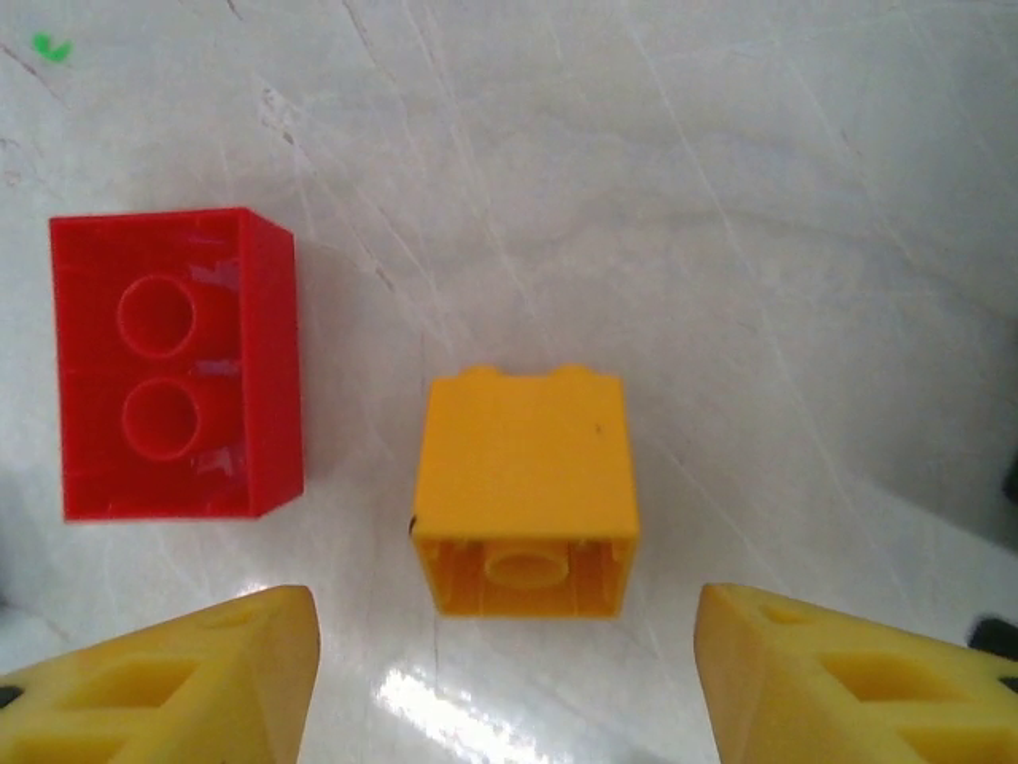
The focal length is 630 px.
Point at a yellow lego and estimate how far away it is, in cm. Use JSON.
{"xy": [525, 508], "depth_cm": 8.7}
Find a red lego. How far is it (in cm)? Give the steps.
Location: (178, 362)
Opposite edges: (171, 211), (185, 518)
Size in the image = sqrt((185 - 171)^2 + (518 - 211)^2) = 307 px
True size: about 4.7 cm
Distance = focal length * true size / size in the image = 630 * 4.7 / 307 = 9.6 cm
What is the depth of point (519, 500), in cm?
8.8
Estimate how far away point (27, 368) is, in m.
0.120
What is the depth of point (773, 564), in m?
0.113
